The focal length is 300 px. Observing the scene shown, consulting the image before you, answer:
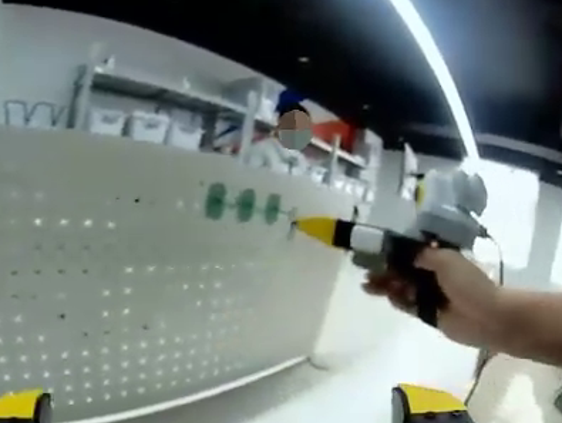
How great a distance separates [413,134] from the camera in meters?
5.005

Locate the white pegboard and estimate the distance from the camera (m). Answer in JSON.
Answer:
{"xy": [100, 288], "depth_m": 0.272}

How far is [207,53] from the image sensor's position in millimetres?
2981

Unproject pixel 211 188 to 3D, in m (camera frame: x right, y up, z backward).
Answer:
(-0.083, 0.028, -0.360)

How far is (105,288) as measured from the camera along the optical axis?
27.6 centimetres

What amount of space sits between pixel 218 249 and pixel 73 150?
0.219m

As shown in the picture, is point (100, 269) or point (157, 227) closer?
point (100, 269)

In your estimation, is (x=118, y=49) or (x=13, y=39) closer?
(x=13, y=39)

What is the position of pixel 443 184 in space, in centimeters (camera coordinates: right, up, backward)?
(15.4, 2.9, -25.5)

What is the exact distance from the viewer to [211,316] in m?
0.396

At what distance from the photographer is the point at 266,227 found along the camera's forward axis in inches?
17.42

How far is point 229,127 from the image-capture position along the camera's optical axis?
130.49 inches

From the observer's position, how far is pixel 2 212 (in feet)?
0.610

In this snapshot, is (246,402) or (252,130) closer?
(246,402)

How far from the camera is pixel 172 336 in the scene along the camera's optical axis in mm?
353

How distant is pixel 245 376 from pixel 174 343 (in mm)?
192

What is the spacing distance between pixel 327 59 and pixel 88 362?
3584 millimetres

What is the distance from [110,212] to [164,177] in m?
0.071
